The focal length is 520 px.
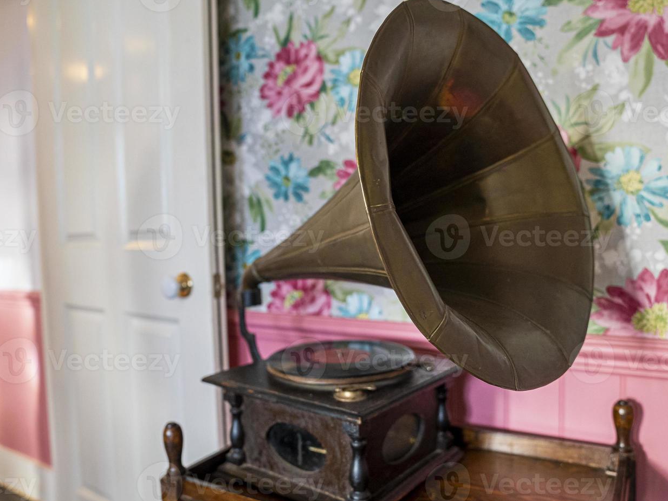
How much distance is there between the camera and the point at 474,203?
3.23 feet

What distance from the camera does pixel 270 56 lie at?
147cm

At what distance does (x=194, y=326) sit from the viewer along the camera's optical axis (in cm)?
143

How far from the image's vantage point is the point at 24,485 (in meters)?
2.34

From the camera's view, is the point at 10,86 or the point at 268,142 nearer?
the point at 268,142

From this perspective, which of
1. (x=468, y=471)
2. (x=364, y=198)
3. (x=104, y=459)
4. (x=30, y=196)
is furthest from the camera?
(x=30, y=196)

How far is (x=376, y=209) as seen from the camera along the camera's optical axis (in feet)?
2.18

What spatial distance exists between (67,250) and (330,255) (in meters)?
1.25

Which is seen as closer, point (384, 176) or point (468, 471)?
point (384, 176)

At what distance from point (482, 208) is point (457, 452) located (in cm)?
52

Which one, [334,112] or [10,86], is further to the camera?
[10,86]

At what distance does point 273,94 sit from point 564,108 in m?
0.77

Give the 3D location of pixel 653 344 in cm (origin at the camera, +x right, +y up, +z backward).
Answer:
(64, -19, -102)

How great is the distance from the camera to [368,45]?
133cm

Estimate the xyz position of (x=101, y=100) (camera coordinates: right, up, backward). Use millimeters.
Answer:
(-730, 472, -1643)

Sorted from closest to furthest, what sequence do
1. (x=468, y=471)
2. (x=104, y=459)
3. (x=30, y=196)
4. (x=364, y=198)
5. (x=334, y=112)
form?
(x=364, y=198) < (x=468, y=471) < (x=334, y=112) < (x=104, y=459) < (x=30, y=196)

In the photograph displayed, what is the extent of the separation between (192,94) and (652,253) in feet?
3.82

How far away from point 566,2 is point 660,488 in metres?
1.01

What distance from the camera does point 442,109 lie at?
92 centimetres

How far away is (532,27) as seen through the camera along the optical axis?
111 cm

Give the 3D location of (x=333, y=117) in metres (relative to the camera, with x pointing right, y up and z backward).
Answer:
(0.00, 0.35, -1.36)

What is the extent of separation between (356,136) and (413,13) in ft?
0.79

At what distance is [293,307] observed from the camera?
1.45 metres
